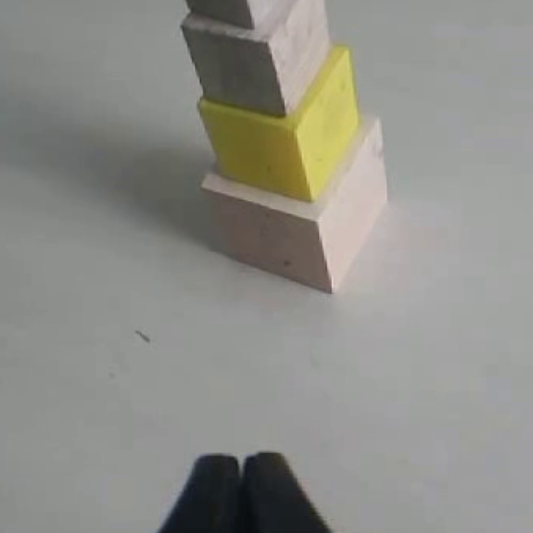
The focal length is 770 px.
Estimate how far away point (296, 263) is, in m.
0.481
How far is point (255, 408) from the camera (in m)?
0.463
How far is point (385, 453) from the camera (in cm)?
43.1
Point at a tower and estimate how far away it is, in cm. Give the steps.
Position in the image: (286, 136)
Opposite edges: (205, 127), (358, 105)
Apparent size = √((358 − 205)² + (127 − 105)²) = 155 px
Real size ≈ 8.6 cm
Distance = focal length × real size / apparent size = 770 × 8.6 / 155 = 42.7 cm
